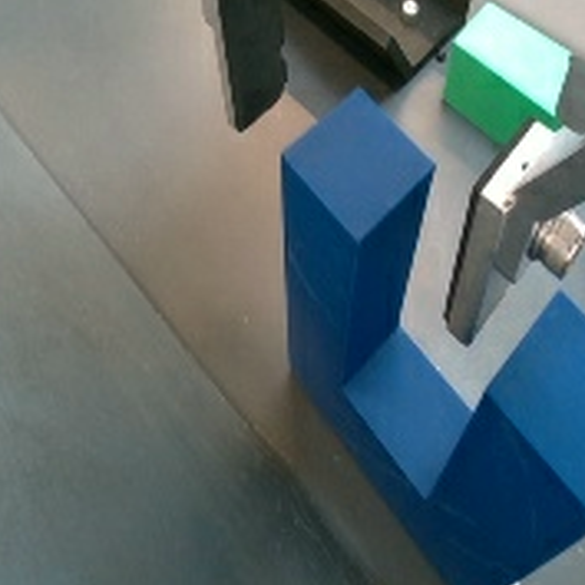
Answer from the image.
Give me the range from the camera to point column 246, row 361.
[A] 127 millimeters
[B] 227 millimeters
B

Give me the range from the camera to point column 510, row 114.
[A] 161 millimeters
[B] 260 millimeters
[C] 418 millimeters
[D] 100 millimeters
B

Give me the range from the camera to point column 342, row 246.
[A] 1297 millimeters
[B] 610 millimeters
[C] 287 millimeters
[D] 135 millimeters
D

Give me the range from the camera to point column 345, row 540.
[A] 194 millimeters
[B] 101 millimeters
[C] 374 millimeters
A

